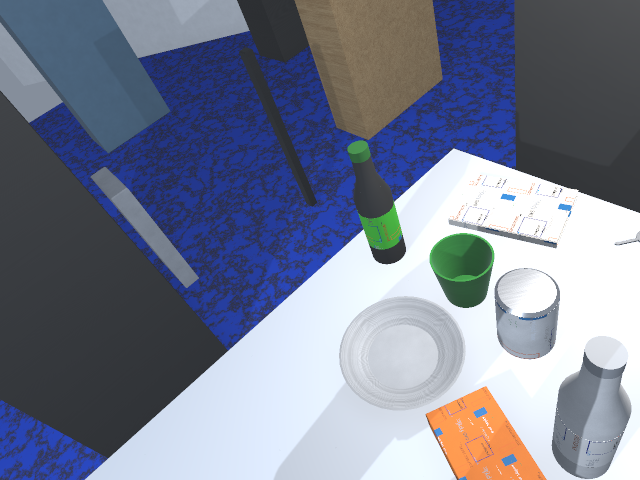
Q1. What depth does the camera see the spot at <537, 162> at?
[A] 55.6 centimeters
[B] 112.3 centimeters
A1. [B] 112.3 centimeters

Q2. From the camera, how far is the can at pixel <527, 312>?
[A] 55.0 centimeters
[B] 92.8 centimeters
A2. [A] 55.0 centimeters

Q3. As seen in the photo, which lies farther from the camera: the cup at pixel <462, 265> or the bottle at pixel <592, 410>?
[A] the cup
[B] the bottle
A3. [A] the cup

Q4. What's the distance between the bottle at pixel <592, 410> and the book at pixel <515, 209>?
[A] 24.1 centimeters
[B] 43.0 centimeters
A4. [B] 43.0 centimeters

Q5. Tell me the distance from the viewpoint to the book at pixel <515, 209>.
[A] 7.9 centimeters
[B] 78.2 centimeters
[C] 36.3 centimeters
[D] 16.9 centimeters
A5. [B] 78.2 centimeters

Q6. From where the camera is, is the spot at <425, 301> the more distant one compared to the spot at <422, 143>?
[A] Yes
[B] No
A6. [B] No

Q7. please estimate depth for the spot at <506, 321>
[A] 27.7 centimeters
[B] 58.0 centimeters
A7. [B] 58.0 centimeters

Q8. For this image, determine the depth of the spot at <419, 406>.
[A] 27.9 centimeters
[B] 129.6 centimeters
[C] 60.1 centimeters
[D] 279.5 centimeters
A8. [C] 60.1 centimeters

